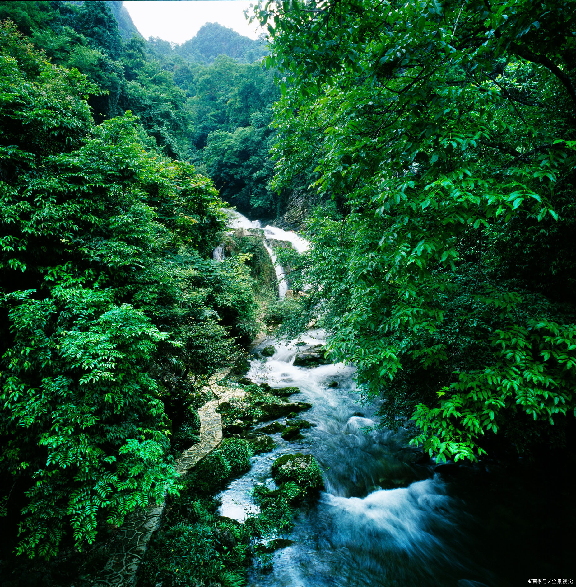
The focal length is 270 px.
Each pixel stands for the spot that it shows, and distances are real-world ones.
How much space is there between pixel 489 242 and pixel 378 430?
528 cm

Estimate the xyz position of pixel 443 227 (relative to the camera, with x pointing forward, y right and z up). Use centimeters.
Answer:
(251, 145, 61)

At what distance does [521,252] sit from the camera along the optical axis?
13.0 feet

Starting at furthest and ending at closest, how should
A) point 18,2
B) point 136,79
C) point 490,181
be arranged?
point 136,79
point 18,2
point 490,181

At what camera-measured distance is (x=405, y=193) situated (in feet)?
8.35

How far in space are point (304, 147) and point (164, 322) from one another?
4.64m

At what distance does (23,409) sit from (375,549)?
5605 mm

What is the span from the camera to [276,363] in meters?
12.4

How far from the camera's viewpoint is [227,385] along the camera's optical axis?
717cm

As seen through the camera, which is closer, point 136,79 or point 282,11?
point 282,11

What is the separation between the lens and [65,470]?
3.11 m

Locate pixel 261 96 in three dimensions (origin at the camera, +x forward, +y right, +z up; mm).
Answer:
(31016, -3062, 22655)

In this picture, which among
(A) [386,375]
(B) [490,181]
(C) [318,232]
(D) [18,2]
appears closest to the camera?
(B) [490,181]

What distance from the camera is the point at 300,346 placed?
12453 millimetres

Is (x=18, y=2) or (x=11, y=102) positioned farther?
(x=18, y=2)

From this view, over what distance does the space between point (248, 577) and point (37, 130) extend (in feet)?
24.9

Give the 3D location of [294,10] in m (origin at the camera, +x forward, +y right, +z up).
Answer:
(2.47, 0.06, 2.59)

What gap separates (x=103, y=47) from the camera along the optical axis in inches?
818

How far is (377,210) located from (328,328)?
5.00 metres

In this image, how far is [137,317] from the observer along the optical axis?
3.93 m

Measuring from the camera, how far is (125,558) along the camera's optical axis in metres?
3.68

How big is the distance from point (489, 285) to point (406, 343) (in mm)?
1197

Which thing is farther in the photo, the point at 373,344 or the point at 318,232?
the point at 318,232
